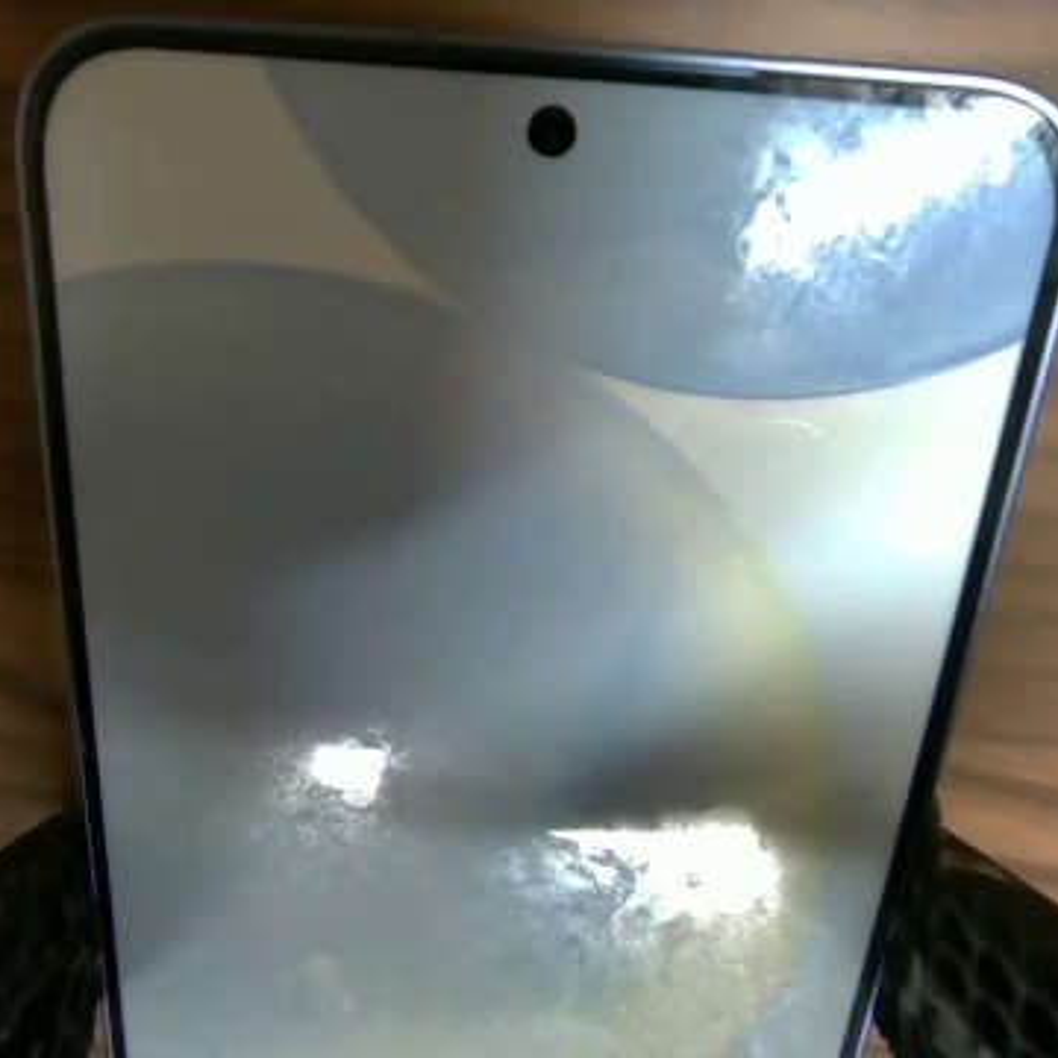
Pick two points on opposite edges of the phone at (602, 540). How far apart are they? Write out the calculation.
Physical span ≈ 7.7 cm
Endpoints: (57, 540), (1000, 540)
Span in pixels = 1000 - 57 = 943 px
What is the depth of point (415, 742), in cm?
8.2
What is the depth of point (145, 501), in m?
0.075
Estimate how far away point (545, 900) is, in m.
0.088
